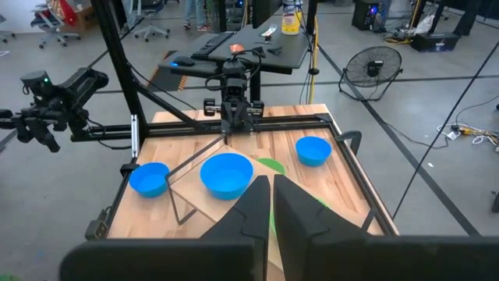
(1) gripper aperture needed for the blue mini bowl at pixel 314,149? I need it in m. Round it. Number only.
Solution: 0.11
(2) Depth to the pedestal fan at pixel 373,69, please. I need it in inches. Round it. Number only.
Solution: 108
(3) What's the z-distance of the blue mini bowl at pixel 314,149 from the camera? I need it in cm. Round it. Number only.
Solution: 87
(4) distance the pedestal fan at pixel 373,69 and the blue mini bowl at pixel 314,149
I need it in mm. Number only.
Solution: 2323
